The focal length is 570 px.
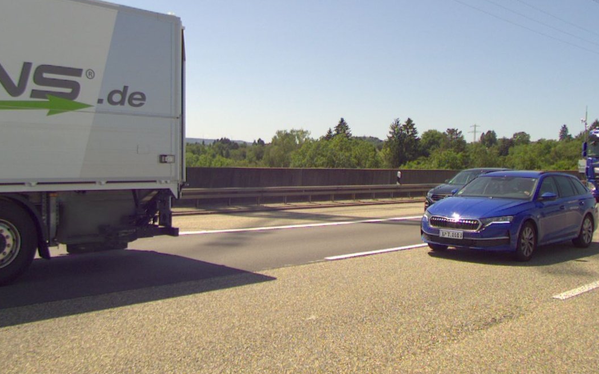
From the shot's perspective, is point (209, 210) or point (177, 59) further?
point (209, 210)

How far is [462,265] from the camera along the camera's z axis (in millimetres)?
9006

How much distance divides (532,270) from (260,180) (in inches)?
543

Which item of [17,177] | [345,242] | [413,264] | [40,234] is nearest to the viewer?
[17,177]

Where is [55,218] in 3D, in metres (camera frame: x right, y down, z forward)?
(-3.35, 0.43, 7.56)

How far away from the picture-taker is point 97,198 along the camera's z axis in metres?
8.18

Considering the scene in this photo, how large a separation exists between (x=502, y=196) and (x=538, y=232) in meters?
0.81

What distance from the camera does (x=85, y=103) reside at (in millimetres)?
7353

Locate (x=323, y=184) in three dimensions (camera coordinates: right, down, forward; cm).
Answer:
(97, -12, 2381)

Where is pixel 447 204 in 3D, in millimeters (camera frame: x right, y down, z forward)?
(2554, 291, 10084)

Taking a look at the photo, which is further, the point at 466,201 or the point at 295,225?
the point at 295,225

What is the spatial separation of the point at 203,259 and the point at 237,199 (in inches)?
458

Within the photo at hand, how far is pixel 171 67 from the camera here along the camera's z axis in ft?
27.2

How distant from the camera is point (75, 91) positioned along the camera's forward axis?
23.7 ft

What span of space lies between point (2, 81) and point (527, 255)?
821 cm

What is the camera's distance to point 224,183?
20.1m

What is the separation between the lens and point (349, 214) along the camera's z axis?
18.4 m

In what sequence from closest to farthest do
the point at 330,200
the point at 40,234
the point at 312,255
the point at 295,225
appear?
the point at 40,234 → the point at 312,255 → the point at 295,225 → the point at 330,200

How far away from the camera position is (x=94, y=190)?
26.5 feet

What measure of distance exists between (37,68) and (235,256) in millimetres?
4197

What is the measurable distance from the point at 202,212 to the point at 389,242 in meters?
7.62

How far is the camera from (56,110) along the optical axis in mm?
7077
